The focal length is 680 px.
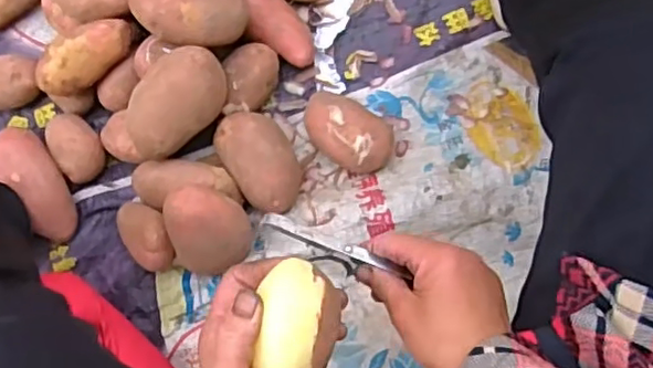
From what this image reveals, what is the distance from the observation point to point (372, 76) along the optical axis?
31.76 inches

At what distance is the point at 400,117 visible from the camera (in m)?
0.804

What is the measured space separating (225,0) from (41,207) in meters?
0.308

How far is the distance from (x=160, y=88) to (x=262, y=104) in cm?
13.5

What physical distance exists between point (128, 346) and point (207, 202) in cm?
20.2

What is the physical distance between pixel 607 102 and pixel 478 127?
36.6 centimetres

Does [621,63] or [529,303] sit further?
[529,303]

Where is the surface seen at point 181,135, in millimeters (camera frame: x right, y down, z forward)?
(-152, -51, 711)

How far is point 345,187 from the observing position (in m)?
0.792

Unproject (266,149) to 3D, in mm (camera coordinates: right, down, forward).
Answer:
(-65, -37, 736)

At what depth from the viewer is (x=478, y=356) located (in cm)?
41.3

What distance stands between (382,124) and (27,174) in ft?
1.319

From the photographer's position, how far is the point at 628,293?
1.302 ft

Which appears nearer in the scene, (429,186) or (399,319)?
(399,319)

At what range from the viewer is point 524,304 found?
496mm

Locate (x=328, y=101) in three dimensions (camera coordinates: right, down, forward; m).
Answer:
(0.002, -0.093, 0.770)

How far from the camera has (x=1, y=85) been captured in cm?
77.3

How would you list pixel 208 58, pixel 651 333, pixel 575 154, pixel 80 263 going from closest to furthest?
1. pixel 651 333
2. pixel 575 154
3. pixel 208 58
4. pixel 80 263

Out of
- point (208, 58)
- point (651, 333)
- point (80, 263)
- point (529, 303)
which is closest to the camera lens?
point (651, 333)

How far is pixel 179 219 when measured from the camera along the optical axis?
703 mm

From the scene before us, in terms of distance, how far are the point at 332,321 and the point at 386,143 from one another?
15.52 inches

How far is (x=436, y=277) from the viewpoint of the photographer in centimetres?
44.0

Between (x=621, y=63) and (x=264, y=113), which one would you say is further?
(x=264, y=113)
